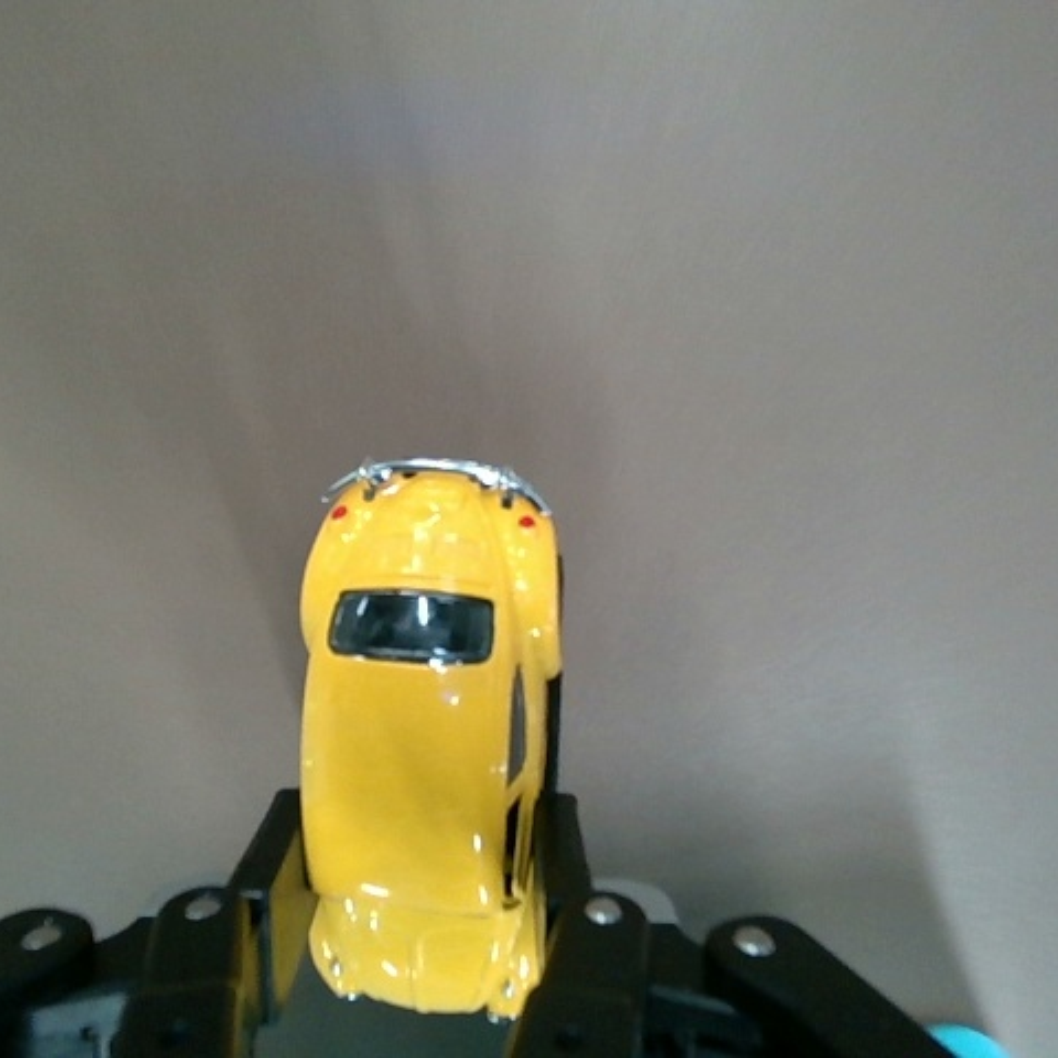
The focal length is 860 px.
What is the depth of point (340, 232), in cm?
18.6
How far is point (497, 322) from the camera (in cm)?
18.7
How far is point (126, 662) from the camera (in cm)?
21.5
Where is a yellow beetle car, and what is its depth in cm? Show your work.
Pixel: (428, 600)
Opposite edges: (430, 459), (430, 1010)
Span in the image = 1010 - 459 = 551 px
Actual span ≈ 9.5 cm
Depth = focal length × actual span / span in the image = 860 × 9.5 / 551 = 14.8 cm
